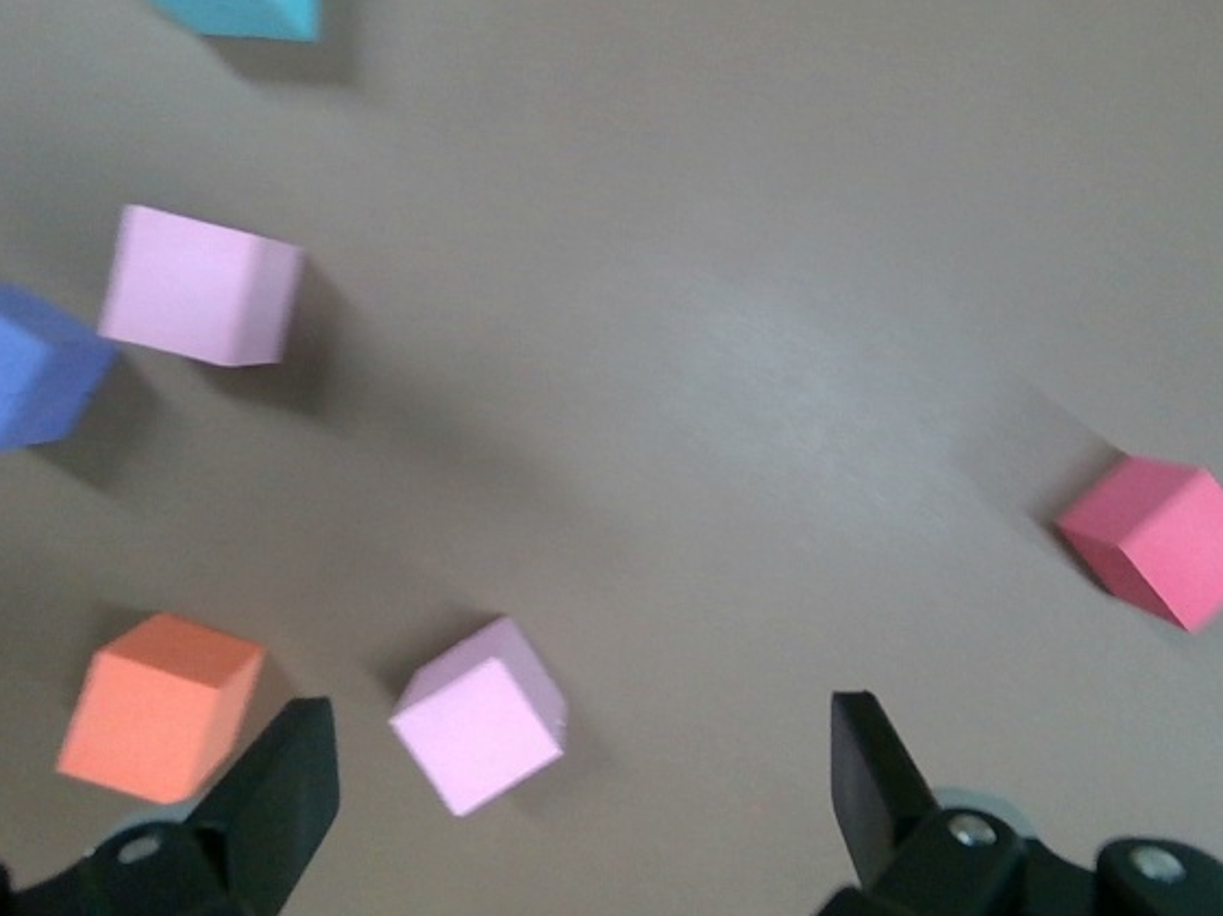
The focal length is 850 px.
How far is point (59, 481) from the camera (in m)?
0.44
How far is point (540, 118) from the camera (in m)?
0.45
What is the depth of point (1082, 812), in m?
0.49
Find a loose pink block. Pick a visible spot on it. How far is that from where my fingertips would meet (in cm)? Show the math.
Where the fingertips would meet: pixel (584, 704), depth ≈ 16.4 cm
Loose pink block: pixel (479, 712), depth ≈ 40.1 cm
Ahead = object depth - fingertip depth = 40.1 - 16.4 = 23.7 cm
Right of the fingertips ≈ -6.6 cm
Down from the fingertips ≈ 9.1 cm
Straight-line distance = √(ahead² + right² + down²) = √(23.7² + (-6.6)² + 9.1²) = 26.2 cm
